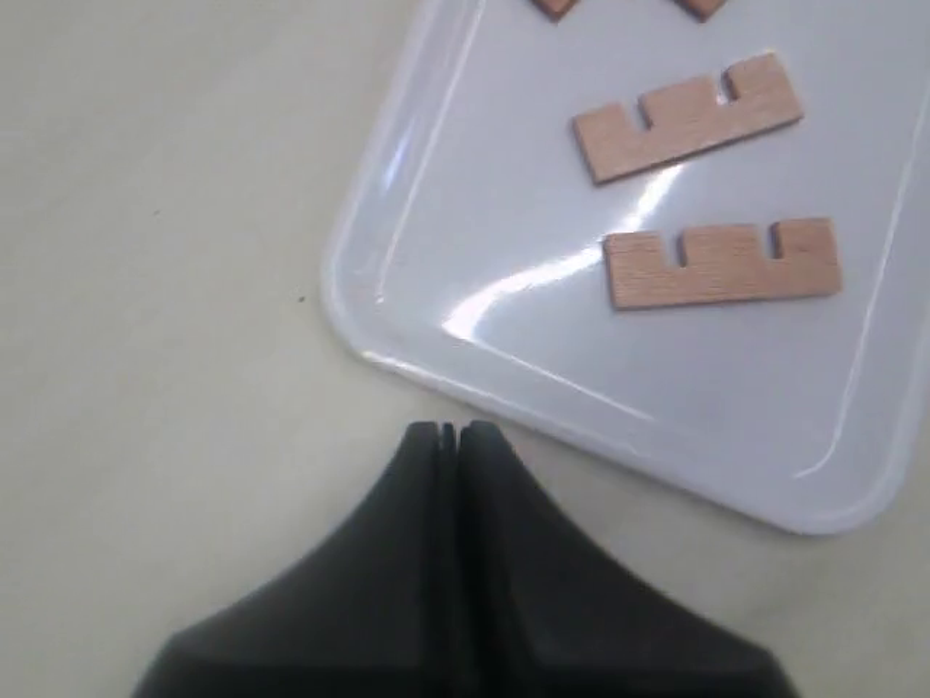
**Question:** I need the width of the puzzle located at column 724, row 268. Measure in centimeters. Digits only.
**Answer:** 2.7

**Question:** How long does the puzzle located at column 724, row 268 measure from end to end? Measure in centimeters. Digits only.
**Answer:** 7.8

